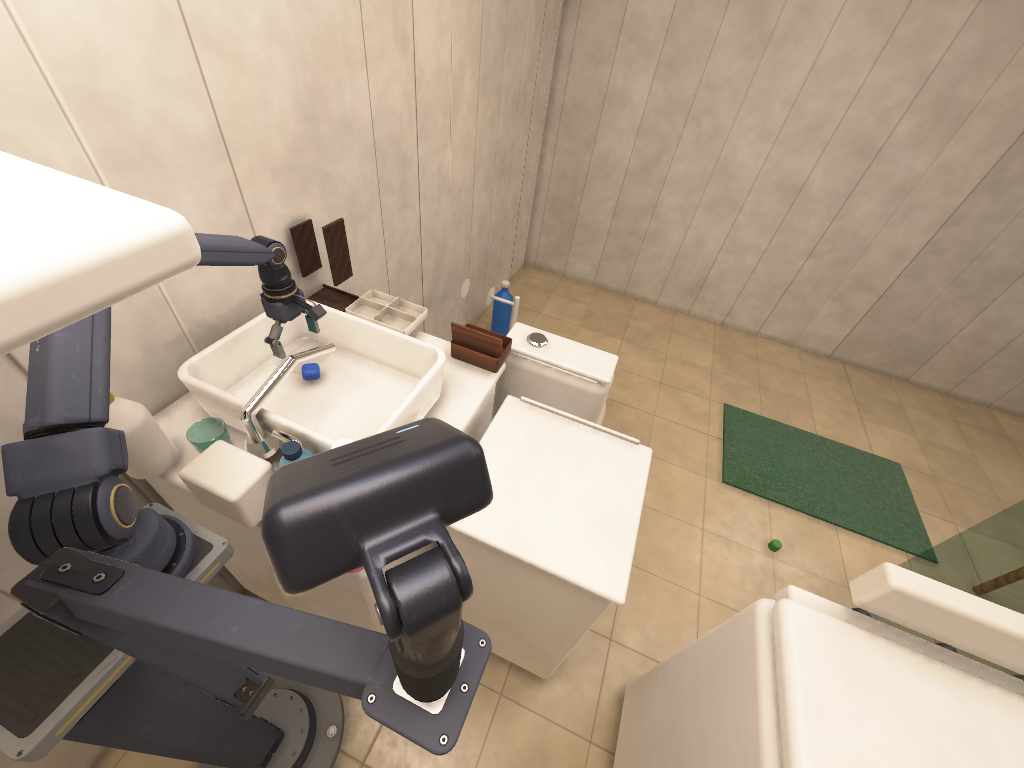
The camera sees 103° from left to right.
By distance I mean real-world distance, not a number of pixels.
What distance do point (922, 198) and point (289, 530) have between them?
327.3 cm

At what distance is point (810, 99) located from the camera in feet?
7.031

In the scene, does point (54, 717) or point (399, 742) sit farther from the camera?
point (399, 742)

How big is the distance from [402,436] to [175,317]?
983mm

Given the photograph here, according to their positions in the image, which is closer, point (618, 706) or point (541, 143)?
point (618, 706)

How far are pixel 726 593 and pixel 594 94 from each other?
2746 mm

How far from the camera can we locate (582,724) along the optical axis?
128.3cm

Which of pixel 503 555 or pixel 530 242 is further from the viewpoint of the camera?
pixel 530 242

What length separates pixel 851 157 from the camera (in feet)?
7.292

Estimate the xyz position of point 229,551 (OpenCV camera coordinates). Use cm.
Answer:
(-41.8, 24.8, 60.6)

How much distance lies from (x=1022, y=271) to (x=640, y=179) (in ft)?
7.002

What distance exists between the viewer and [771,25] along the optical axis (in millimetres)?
2033

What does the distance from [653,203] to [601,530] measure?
249.8 centimetres

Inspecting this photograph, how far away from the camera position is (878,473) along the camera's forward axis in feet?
7.112

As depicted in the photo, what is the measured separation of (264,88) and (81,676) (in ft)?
3.533

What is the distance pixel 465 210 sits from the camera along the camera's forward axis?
2.031 metres

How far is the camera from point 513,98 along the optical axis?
2.101 m

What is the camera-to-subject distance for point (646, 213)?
9.129ft

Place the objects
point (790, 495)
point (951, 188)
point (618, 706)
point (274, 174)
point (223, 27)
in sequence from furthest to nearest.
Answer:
point (951, 188) > point (790, 495) > point (618, 706) > point (274, 174) > point (223, 27)

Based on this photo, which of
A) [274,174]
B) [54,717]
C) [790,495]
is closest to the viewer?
[54,717]

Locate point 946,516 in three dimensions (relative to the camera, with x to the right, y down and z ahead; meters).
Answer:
(2.162, 0.659, 2.037)

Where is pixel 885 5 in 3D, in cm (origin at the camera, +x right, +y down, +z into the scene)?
(170.0, -172.2, 186.3)

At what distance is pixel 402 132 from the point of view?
4.535 ft
